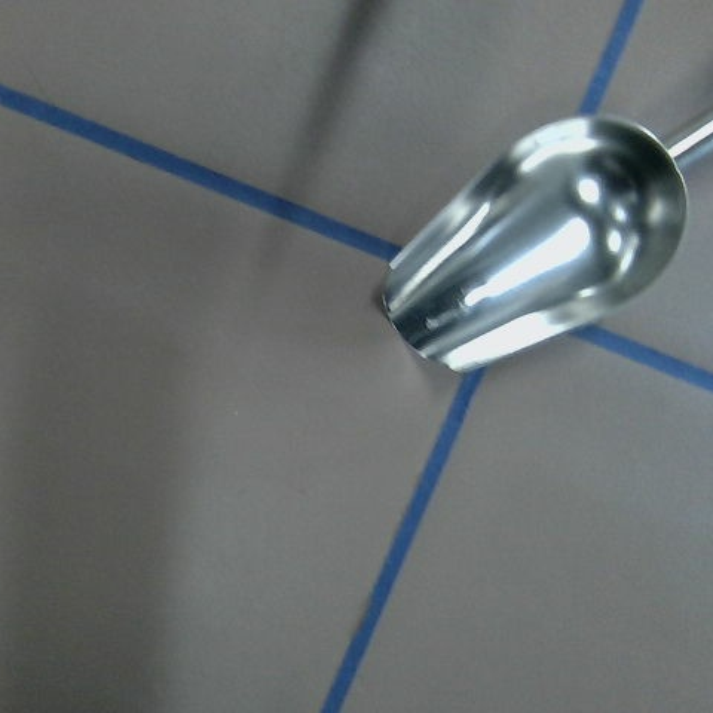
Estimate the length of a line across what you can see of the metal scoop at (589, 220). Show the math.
Actual size: about 9.4 cm
Endpoints: (529, 135), (639, 290)
Size in pixels = sqrt((639 - 529)^2 + (290 - 135)^2) = 190 px
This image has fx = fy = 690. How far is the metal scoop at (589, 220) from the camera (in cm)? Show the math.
Depth = focal length * actual size / size in pixels = 690 * 9.4 / 190 = 34.1 cm
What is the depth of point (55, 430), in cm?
36.6
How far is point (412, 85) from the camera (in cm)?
36.1
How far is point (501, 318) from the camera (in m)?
0.351
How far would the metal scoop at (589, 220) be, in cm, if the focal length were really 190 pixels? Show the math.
Depth = focal length * actual size / size in pixels = 190 * 9.4 / 190 = 9.4 cm
